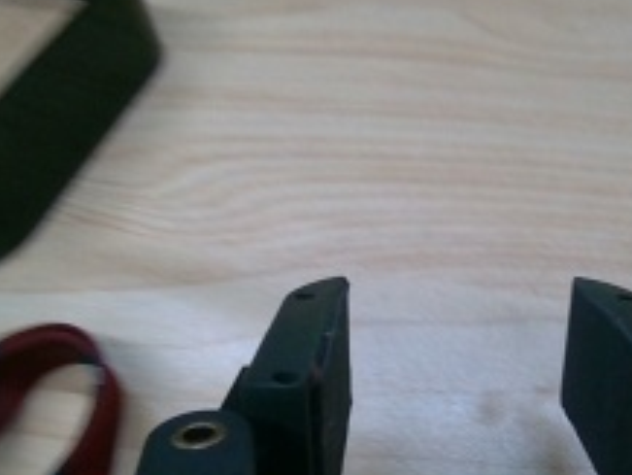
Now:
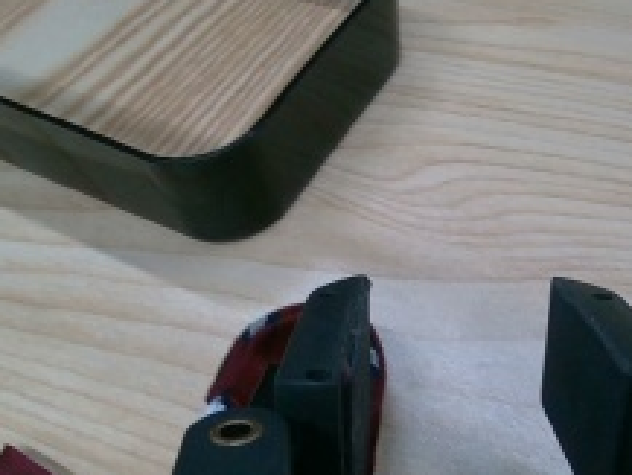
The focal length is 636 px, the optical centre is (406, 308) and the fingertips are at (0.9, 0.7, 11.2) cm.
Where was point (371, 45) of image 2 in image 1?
[118, 45]
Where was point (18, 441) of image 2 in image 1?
out of view
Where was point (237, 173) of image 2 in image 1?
out of view
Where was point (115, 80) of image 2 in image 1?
out of view
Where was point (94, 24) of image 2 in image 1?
out of view
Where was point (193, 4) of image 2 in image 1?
out of view
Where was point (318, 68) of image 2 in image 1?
[47, 73]
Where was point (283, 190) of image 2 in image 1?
[25, 211]
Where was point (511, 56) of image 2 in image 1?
[277, 45]
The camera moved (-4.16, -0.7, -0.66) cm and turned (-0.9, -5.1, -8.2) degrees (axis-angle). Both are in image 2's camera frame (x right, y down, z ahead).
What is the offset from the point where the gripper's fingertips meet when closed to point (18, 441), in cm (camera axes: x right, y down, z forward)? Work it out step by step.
In image 1: out of view, so can't triangulate
Estimated depth ≈ 14.0 cm
Right of the camera = (x - centre x) * depth / focal length = (18 - 406) * 14.0 / 636 = -8.5 cm
Down from the camera = (y - centre y) * depth / focal length = (441 - 308) * 14.0 / 636 = 2.9 cm
Offset = (right, down, depth) - fingertips = (-8.5, 2.9, 14.0) - (0.9, 0.7, 11.2) = (-9.4, 2.2, 2.8) cm
Between the fingers? no
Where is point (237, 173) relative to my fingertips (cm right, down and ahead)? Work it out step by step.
In image 1: out of view, so can't triangulate
Estimated depth ≈ 14.4 cm
Right of the camera = (x - centre x) * depth / focal length = (237 - 406) * 14.4 / 636 = -3.8 cm
Down from the camera = (y - centre y) * depth / focal length = (173 - 308) * 14.4 / 636 = -3.1 cm
Offset = (right, down, depth) - fingertips = (-3.8, -3.1, 14.4) - (0.9, 0.7, 11.2) = (-4.7, -3.8, 3.2) cm
Between the fingers? no
